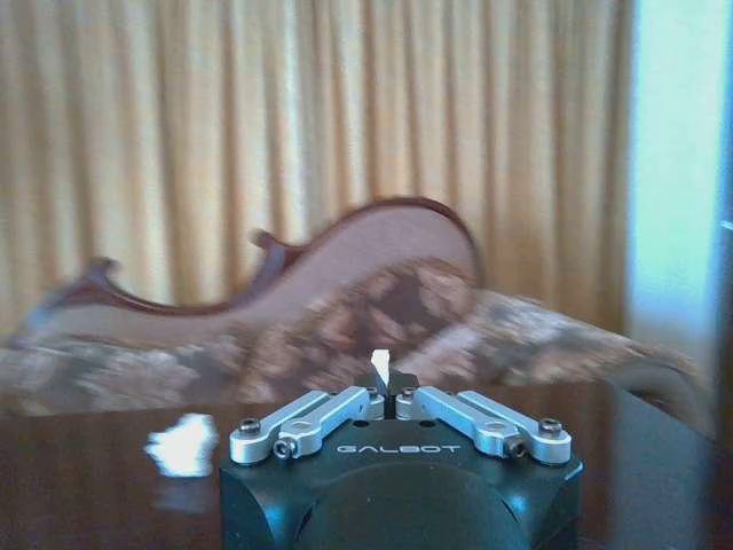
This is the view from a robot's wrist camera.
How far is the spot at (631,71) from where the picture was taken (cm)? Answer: The camera is 223.9 cm from the spot at (631,71).
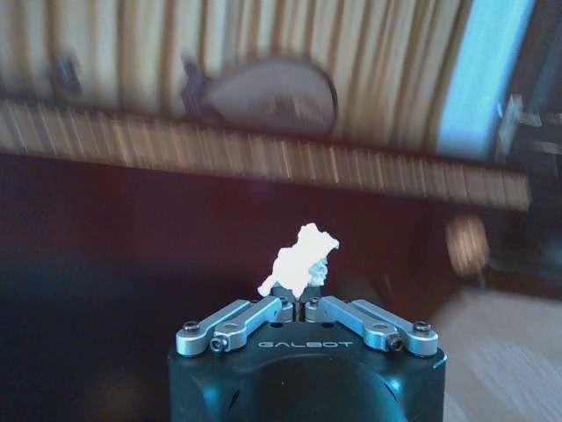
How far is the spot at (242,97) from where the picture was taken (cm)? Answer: The camera is 137.3 cm from the spot at (242,97).
